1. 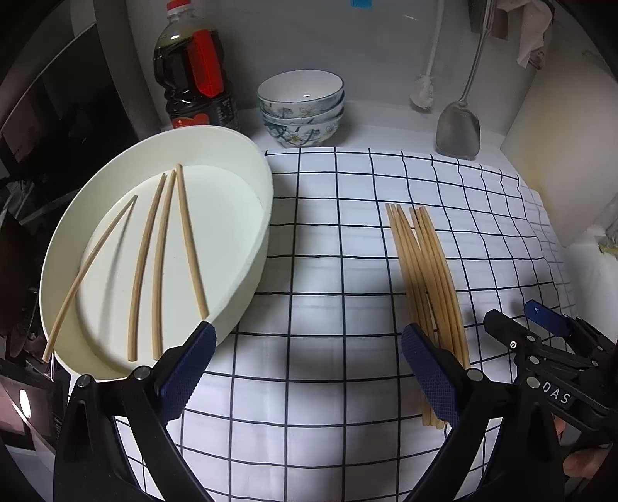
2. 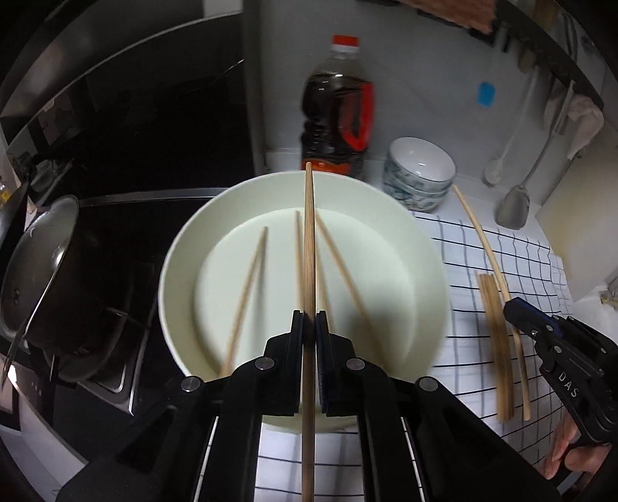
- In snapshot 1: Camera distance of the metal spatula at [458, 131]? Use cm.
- ~27.6 cm
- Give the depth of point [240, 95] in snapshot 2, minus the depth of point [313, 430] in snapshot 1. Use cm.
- 9.3 cm
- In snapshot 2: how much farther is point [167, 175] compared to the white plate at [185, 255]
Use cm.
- ~11.2 cm
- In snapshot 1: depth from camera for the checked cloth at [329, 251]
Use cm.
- ~23.4 cm
